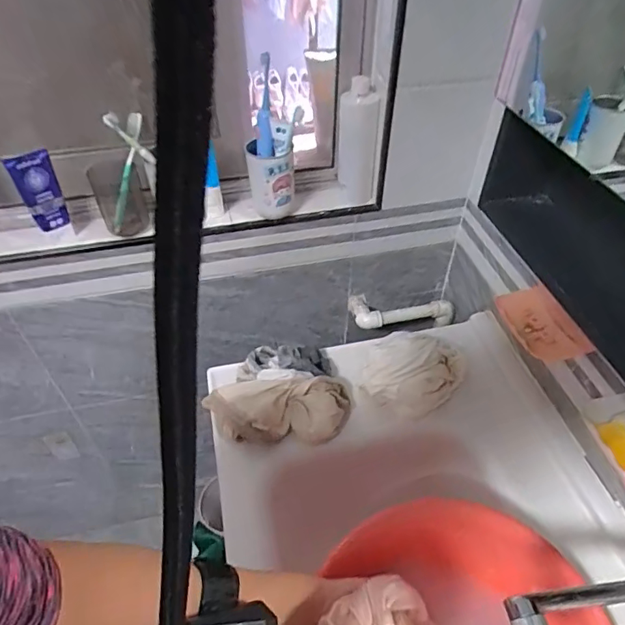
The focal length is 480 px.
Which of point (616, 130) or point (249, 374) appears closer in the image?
point (249, 374)

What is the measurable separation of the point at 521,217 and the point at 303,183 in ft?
1.435

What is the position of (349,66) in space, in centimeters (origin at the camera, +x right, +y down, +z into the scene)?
(6.1, -40.8, 79.2)

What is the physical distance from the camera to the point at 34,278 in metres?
0.825

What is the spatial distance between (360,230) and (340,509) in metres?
0.504

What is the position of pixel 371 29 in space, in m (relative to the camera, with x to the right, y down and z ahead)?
(0.093, -0.447, 0.756)

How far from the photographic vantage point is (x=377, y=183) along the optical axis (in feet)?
2.875

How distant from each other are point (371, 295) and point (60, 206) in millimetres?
623

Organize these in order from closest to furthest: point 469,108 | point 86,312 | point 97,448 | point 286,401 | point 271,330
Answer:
1. point 286,401
2. point 469,108
3. point 86,312
4. point 271,330
5. point 97,448

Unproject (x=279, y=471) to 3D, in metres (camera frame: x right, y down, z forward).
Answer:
(-0.051, 0.245, 0.737)

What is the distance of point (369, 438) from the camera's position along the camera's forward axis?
0.760 m

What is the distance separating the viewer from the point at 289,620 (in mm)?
442

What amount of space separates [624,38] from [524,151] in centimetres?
80.1

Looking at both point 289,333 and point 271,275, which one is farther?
point 289,333

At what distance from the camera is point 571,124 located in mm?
891

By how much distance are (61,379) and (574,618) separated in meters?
0.975

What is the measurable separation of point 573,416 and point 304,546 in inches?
17.28

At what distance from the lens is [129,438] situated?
119.3cm

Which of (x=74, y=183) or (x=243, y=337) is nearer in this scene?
(x=74, y=183)

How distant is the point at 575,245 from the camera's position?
71.7 cm

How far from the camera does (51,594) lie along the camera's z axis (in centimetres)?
31.3

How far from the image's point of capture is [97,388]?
3.474 ft

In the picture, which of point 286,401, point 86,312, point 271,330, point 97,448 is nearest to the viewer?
point 286,401
